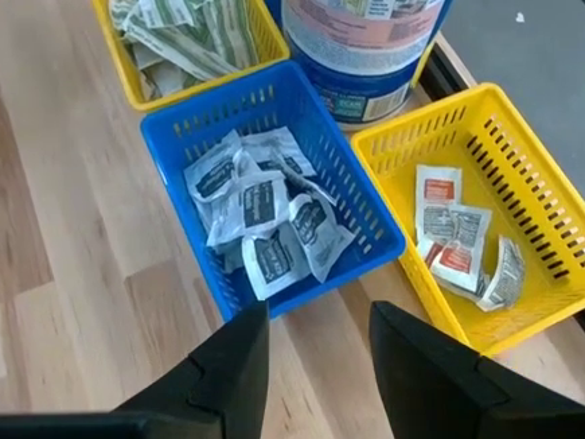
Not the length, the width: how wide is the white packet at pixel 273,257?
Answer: ~40 mm.
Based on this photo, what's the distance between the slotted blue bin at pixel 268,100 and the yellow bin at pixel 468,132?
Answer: ~150 mm.
